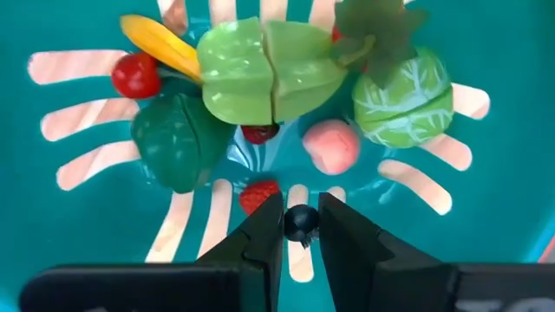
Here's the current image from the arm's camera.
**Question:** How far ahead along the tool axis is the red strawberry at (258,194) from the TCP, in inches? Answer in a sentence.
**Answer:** Counting only the direction the gripper points, the red strawberry at (258,194) is ahead of the jaw tips by 2.7 in.

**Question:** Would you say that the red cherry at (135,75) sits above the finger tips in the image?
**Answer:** Yes.

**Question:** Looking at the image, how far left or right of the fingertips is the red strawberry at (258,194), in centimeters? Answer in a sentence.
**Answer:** To line the gripper up with the red strawberry at (258,194), it needs to move 2.4 cm to the left.

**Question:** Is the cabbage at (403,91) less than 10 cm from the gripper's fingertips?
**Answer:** Yes.

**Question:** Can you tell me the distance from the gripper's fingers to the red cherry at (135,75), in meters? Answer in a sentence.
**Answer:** From the end effector fingertips to the red cherry at (135,75) it is 0.115 m.

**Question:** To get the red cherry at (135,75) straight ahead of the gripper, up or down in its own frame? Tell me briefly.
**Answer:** You'd move up.

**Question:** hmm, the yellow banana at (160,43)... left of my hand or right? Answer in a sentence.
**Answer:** With the gripper as reference, the yellow banana at (160,43) sits to the left.

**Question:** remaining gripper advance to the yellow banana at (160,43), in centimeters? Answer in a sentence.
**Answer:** The yellow banana at (160,43) lies ahead of the gripper tips, along the gripper axis, by 6.4 cm.

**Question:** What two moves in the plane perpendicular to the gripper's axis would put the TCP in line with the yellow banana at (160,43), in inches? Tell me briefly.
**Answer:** Move 2.9 in to the left and 2.4 in up.

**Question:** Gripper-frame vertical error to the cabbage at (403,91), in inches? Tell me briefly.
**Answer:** The gripper should go 1.6 in up.

